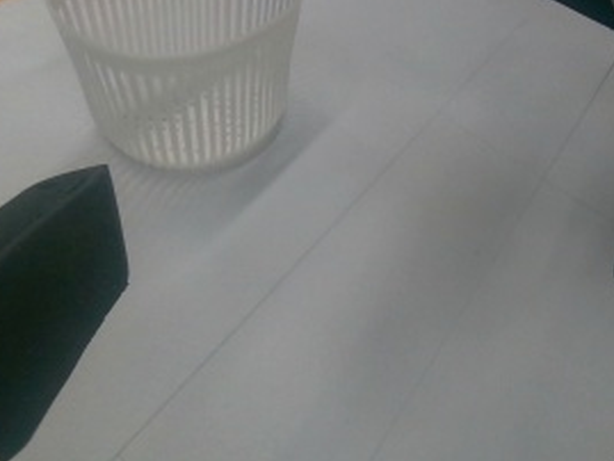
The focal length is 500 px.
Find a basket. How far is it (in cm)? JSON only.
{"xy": [176, 21], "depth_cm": 31.8}
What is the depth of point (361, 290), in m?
0.282
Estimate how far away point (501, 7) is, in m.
0.484
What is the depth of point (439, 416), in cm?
25.1
